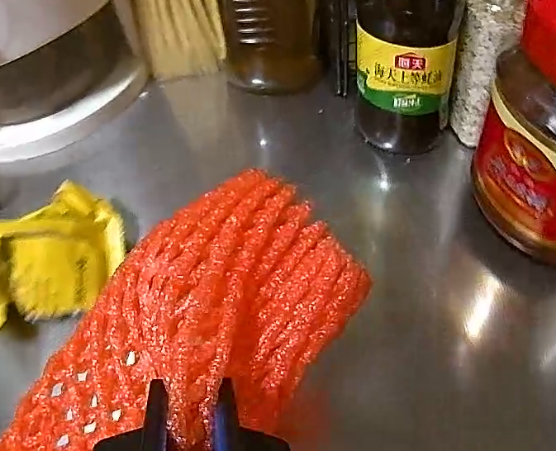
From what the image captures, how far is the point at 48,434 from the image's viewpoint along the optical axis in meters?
0.117

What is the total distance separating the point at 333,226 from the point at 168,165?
0.326ft

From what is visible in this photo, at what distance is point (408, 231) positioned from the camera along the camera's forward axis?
0.241 metres

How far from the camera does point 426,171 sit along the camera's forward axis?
0.265 m

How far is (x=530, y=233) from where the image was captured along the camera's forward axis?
206 mm

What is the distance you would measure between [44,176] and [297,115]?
15.6 cm

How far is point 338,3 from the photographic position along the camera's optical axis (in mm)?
262

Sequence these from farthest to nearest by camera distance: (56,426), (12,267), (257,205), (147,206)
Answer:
(147,206), (12,267), (257,205), (56,426)

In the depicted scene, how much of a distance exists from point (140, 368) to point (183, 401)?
20 millimetres

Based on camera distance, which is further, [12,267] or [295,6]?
[295,6]

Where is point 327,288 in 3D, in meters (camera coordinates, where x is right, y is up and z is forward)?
(0.013, -0.016, 0.129)

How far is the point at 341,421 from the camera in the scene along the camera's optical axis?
0.185 meters

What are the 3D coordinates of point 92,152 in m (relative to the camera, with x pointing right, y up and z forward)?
(-0.110, 0.046, 0.292)

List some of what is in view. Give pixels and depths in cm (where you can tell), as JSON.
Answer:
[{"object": "wrapper", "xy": [32, 263], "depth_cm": 20.4}, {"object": "brush", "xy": [173, 3], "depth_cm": 28.7}, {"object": "orange foam net sleeve", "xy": [234, 274]}]

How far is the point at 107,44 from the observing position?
0.297 meters

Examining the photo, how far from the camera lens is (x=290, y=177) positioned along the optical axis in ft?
0.879

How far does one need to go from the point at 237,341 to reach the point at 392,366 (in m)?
0.105

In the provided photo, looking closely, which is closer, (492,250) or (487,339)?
(487,339)
